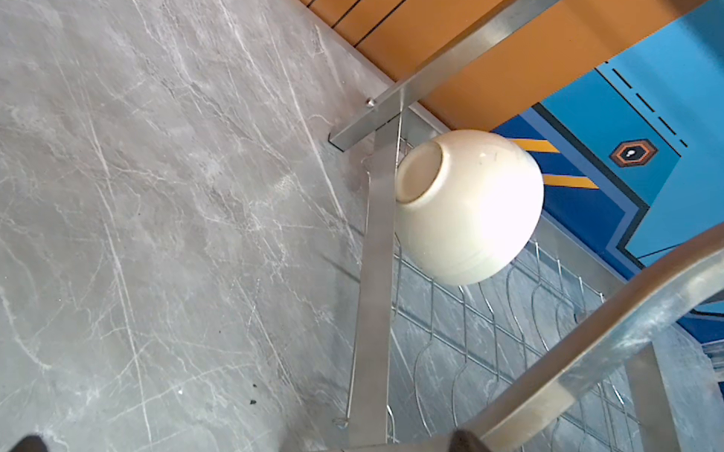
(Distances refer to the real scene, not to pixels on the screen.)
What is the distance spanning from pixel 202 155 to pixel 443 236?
0.180 metres

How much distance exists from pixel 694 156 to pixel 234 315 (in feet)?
1.969

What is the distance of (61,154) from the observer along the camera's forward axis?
0.894ft

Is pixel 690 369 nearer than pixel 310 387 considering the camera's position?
No

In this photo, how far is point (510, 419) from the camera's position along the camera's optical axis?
22.5 centimetres

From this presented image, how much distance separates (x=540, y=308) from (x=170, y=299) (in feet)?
1.441

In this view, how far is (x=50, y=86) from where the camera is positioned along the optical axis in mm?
281

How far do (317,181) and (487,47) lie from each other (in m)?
0.162

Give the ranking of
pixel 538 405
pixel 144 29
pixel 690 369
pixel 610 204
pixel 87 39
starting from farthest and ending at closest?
pixel 690 369
pixel 610 204
pixel 144 29
pixel 87 39
pixel 538 405

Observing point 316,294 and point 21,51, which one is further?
point 316,294

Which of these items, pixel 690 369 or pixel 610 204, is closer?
pixel 610 204

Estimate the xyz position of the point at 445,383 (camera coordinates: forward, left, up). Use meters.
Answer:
(0.454, -0.062, -0.120)

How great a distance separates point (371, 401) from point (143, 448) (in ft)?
0.427

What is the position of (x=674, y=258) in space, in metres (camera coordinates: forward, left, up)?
(0.208, -0.106, -0.009)

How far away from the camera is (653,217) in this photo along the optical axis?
76.9 centimetres

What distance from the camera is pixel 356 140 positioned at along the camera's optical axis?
0.458 meters

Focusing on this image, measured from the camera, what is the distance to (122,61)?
327 mm

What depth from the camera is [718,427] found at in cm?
82.8

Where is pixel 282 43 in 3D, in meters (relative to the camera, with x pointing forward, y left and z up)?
(0.467, 0.079, 0.166)

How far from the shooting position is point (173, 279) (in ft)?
0.989

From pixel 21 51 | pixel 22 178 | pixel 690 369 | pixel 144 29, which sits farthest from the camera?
pixel 690 369

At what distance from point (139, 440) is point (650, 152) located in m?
0.650

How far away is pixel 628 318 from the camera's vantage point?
0.692 feet
